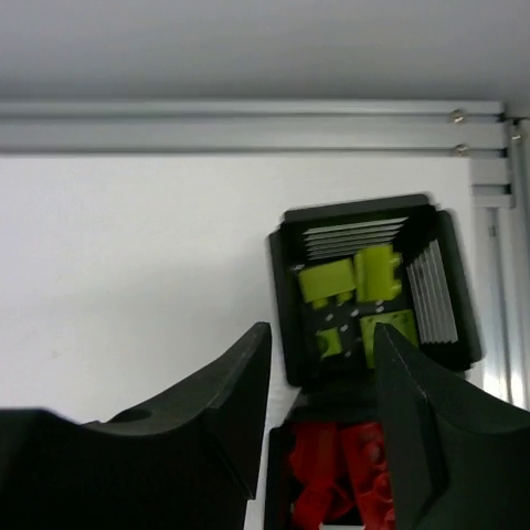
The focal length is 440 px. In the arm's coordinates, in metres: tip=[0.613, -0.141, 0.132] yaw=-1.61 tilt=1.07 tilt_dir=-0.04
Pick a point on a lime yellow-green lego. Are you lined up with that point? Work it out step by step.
Lime yellow-green lego: pixel (374, 262)
Where the gripper would land if it went straight down: (322, 346)
Offset right in the picture ≈ 0.029 m
Offset up in the picture ≈ 0.046 m
Picture right, in the arm's axes = (cos(yaw), sin(yaw)) = (cos(-1.61), sin(-1.61)) = (-0.039, -0.999)
Picture up, in the arm's axes = (-sin(yaw), cos(yaw)) = (0.999, -0.039)
Move = offset right * picture right + offset up * picture up = 0.029 * (-0.039, -0.999) + 0.046 * (0.999, -0.039) = (0.045, -0.031) m
Goal = tip + move = (0.613, -0.141) + (0.045, -0.031) = (0.658, -0.172) m
Distance to move = sqrt(0.045^2 + (-0.031)^2) = 0.055 m
Lined up (within 0.02 m)? 0.055 >= 0.02, so no
